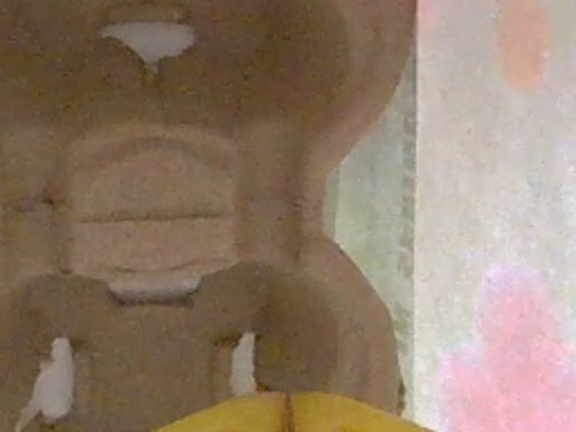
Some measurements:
<question>How far away from the viewer does the surface at x=48, y=68 sit (cm)? Just the number.</question>
<answer>18</answer>
<question>What depth does the camera see the surface at x=154, y=196 at (cm)? Just the number.</question>
<answer>18</answer>
<question>Check whether the surface at x=199, y=208 lies at a greater depth than the surface at x=338, y=419. Yes or no?</question>
<answer>yes</answer>
<question>i need the depth for the surface at x=57, y=226
(Unit: cm) Just the number.</question>
<answer>18</answer>
<question>Range to the surface at x=239, y=142 (cm)? Just the number.</question>
<answer>18</answer>
